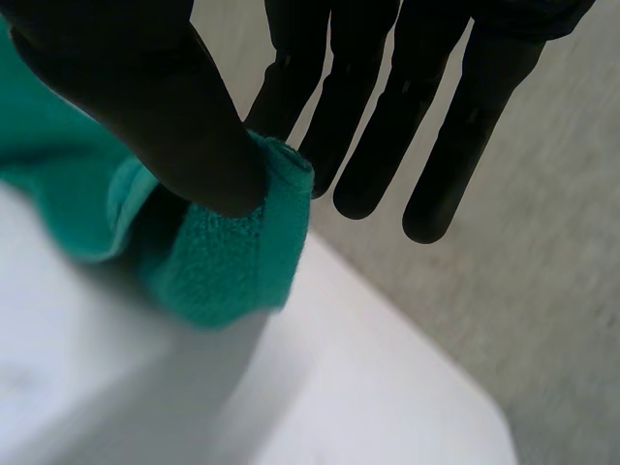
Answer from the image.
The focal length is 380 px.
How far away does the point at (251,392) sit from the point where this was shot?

about 28.9 cm

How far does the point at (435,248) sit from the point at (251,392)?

about 41.3 cm

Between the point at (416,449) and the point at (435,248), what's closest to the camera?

the point at (416,449)

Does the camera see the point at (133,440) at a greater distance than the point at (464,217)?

no

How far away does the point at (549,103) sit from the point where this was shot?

about 52.5 cm

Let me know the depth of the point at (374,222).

about 63.3 cm

